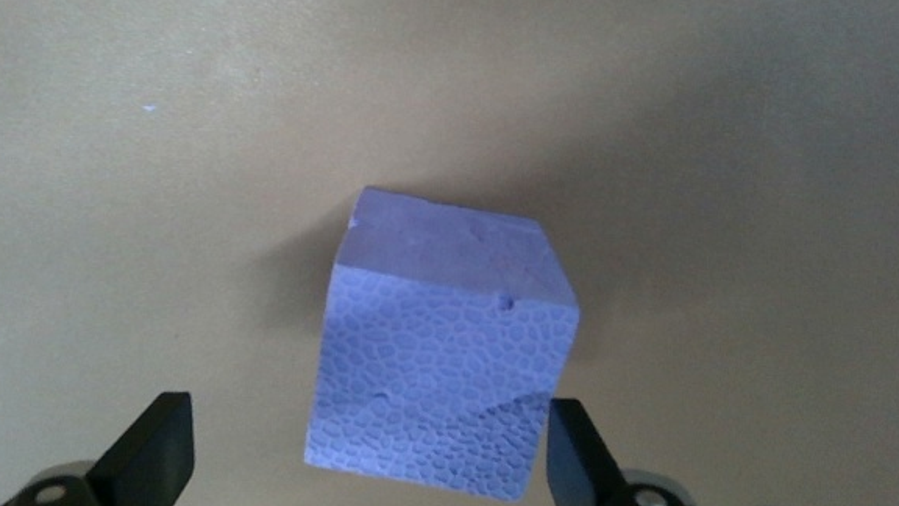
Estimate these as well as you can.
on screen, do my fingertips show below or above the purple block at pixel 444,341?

The fingertips appear below the purple block at pixel 444,341 in the photo.

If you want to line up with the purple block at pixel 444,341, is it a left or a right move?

From what I can see, right.

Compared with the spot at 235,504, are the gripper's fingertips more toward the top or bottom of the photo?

The gripper's fingertips are closer to the top edge than the spot at 235,504.

